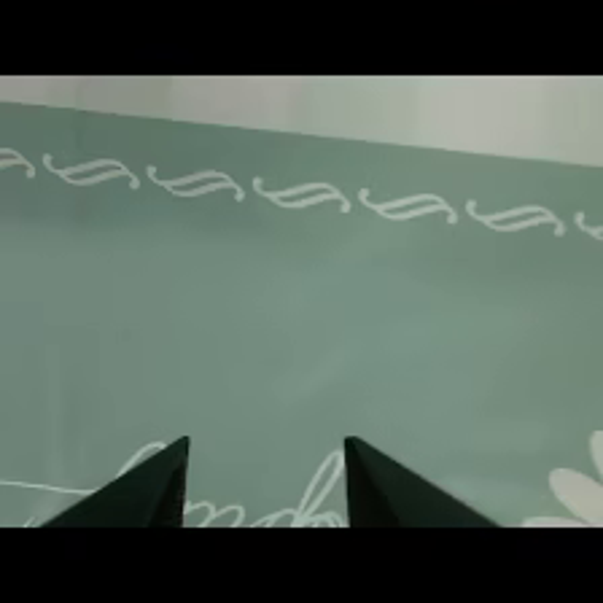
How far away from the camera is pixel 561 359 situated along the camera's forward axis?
0.220 metres

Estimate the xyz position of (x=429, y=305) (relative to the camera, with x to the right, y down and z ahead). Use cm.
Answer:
(5.9, -1.0, 21.9)

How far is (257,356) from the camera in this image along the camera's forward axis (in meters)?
0.226

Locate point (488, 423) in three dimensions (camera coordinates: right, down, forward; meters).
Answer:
(0.083, 0.033, 0.227)

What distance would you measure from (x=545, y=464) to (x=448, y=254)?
87 mm

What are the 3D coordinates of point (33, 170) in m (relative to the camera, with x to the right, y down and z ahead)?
(-0.079, -0.057, 0.214)

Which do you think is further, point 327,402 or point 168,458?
point 327,402

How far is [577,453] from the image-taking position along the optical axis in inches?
8.97

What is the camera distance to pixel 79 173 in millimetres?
213

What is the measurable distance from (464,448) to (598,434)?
4.8cm

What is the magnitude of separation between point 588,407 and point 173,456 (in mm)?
151

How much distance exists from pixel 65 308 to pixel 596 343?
0.623 ft

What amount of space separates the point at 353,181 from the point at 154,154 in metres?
0.069

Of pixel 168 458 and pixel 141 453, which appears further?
pixel 141 453

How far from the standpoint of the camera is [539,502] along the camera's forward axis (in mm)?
233

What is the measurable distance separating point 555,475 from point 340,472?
0.261ft

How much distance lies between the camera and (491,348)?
221 millimetres

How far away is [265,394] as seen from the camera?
0.230 meters

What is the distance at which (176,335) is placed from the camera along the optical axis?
226 mm

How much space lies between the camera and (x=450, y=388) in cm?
22.5
